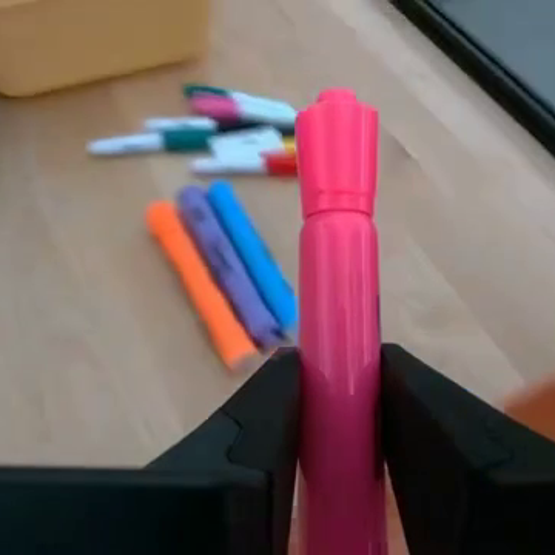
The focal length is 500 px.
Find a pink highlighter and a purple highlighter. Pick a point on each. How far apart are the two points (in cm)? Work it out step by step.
Pink highlighter: at (341, 464), depth ≈ 9.2 cm
Purple highlighter: at (198, 216), depth ≈ 31.3 cm
Difference in the image plane ≈ 9.9 cm
Depth difference = 31.3 - 9.2 = 22.1 cm
Total distance = √(difference in the image plane² + depth difference²) = √(9.9² + 22.1²) = 24.2 cm
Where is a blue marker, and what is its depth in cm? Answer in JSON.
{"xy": [253, 252], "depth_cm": 30.3}
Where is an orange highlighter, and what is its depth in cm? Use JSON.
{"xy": [232, 341], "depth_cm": 27.1}
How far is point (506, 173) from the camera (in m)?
0.388
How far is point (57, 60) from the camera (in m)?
0.366
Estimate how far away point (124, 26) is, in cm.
36.8
